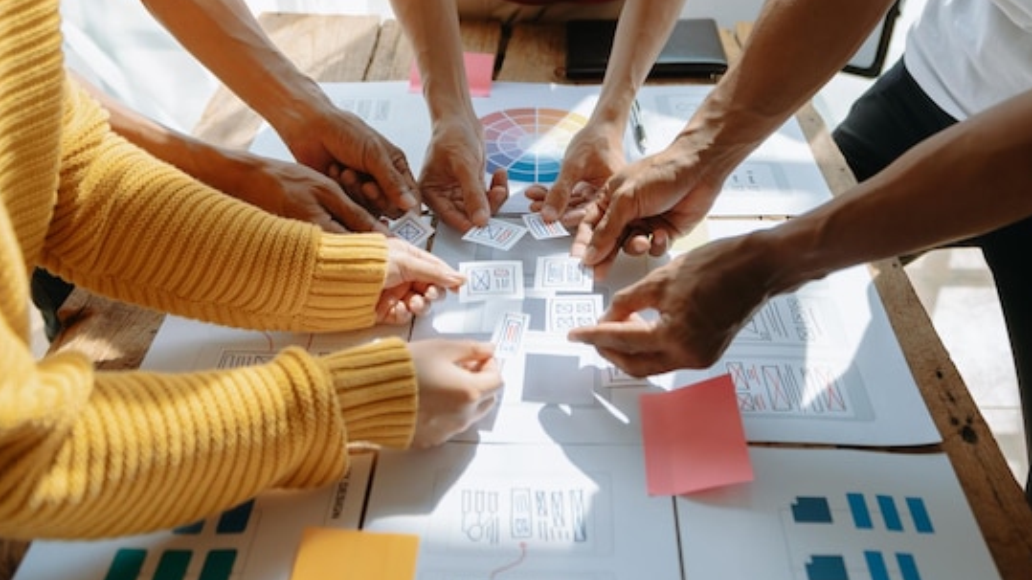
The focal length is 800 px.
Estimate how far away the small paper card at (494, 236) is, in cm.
101.2
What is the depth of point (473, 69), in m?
1.282
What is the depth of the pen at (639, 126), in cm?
118.4
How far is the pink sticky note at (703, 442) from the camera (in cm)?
74.3
